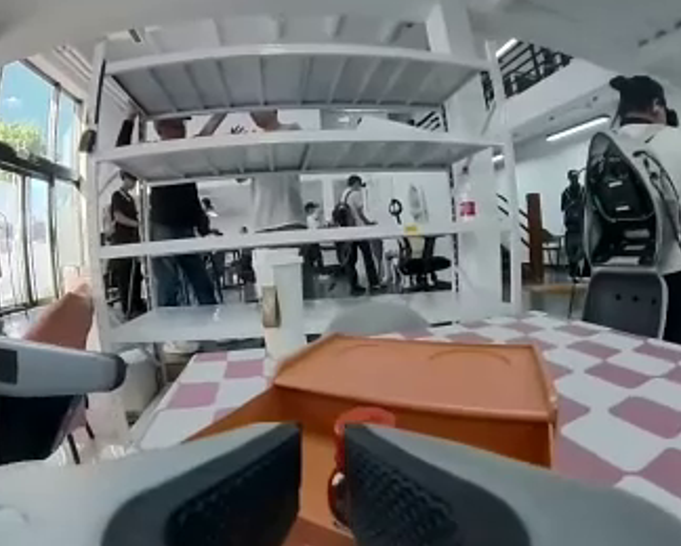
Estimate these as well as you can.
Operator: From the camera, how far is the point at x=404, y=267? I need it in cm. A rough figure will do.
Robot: 330 centimeters
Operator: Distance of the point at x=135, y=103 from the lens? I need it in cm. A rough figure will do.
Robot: 147 centimeters
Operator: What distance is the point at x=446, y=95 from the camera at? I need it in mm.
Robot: 1788 millimeters
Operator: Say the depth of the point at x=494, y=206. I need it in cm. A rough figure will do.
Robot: 184 centimeters
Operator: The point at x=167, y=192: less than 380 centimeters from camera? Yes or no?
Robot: yes
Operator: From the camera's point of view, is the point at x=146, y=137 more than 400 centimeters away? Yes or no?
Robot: no
